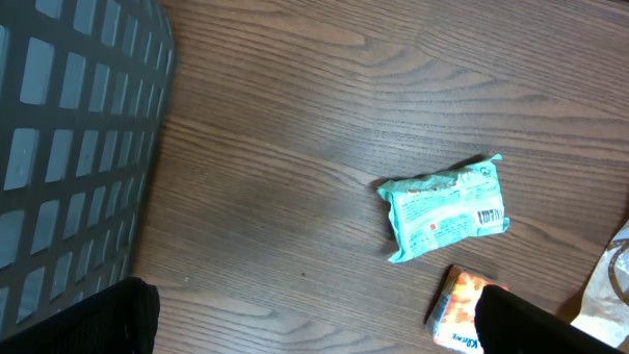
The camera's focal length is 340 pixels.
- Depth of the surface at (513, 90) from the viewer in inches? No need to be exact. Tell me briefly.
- Along the camera's viewing axis, the surface at (513, 90) is 13 inches out.
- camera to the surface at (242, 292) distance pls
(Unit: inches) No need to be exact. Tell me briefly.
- The distance between the lens and the surface at (242, 292) is 13 inches.
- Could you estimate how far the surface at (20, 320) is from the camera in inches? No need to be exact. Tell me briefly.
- The camera is separated from the surface at (20, 320) by 6 inches.
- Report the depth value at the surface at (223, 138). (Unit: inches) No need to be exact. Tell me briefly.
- The z-distance from the camera to the surface at (223, 138) is 13 inches.
